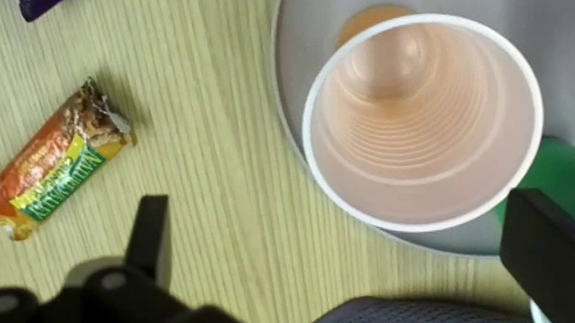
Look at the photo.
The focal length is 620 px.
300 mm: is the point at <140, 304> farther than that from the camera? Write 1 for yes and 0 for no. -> 0
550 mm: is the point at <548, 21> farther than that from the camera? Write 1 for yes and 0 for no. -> 0
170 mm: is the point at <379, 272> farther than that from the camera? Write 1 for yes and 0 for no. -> 1
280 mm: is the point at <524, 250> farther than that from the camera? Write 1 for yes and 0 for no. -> 0
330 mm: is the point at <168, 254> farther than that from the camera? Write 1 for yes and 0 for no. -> 0
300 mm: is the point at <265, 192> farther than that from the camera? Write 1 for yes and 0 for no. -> 1
